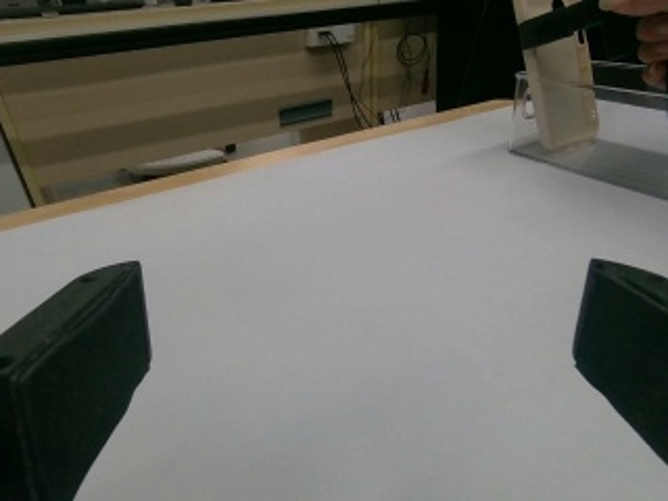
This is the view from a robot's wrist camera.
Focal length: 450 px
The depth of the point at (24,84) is 114.4cm.
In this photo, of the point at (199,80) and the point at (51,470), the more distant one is the point at (199,80).
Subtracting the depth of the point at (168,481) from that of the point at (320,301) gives 9.2cm.
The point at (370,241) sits 31.4cm from the camera.
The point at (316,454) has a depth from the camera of 17.2cm.
